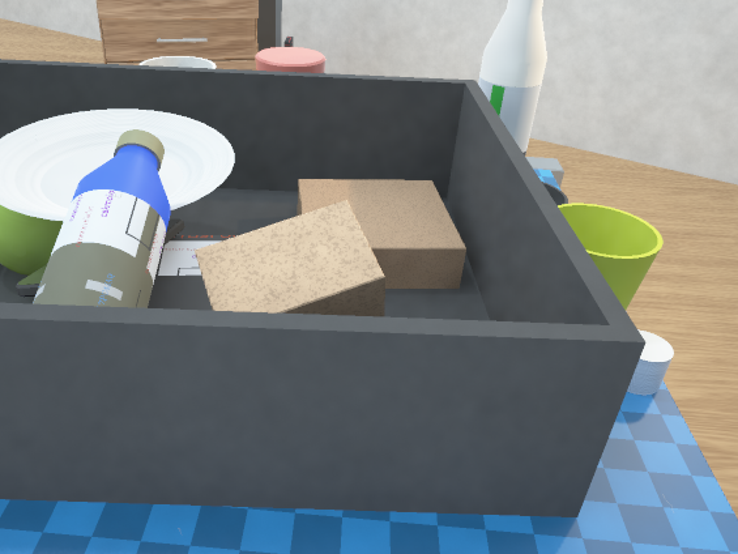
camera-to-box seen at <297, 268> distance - 0.380 m
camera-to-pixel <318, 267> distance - 0.380 m
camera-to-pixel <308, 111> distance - 0.634 m
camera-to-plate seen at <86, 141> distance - 0.531 m
